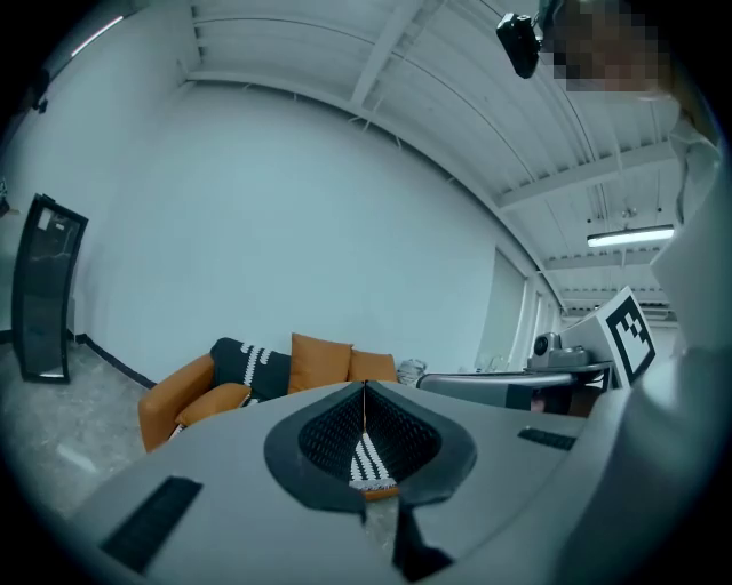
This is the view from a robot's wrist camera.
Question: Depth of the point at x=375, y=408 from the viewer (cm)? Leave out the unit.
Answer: 9.1

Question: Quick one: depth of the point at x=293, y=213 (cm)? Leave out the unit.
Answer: 108.6

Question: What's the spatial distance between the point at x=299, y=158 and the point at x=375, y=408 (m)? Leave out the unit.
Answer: 1.601

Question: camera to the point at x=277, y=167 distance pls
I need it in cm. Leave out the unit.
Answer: 103.9

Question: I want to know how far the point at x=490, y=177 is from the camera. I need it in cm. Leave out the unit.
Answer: 153.7

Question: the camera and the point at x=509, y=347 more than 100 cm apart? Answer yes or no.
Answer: Yes

